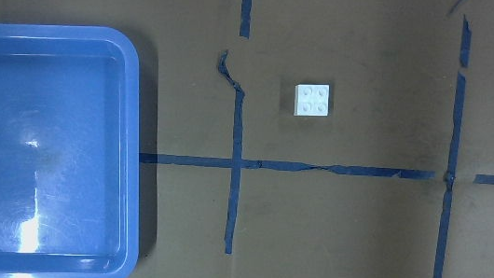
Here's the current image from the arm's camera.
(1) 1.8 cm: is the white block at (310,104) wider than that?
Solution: Yes
